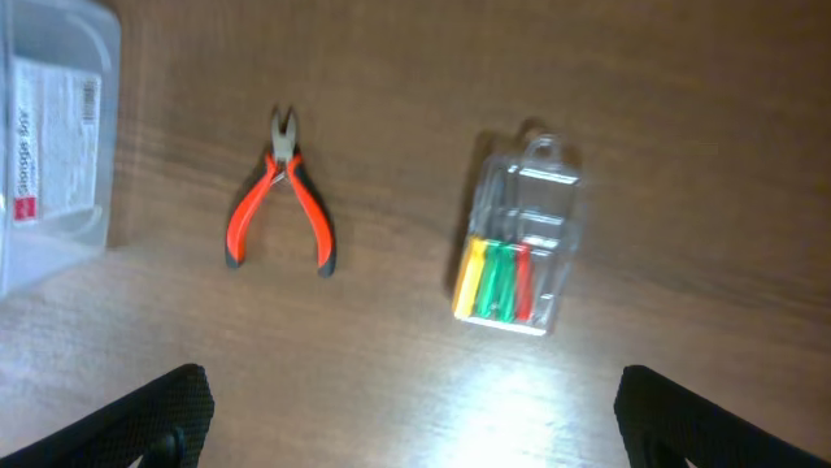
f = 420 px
[request] Next: overall length of the container at (523,232). Use inches.
[reply] 5.2 inches
[request] So how far away from us is the pliers at (283,160) in this picture in inches?
[reply] 10.9 inches
[request] dist the container at (523,232) to the pliers at (283,160) in inches?
[reply] 6.6 inches
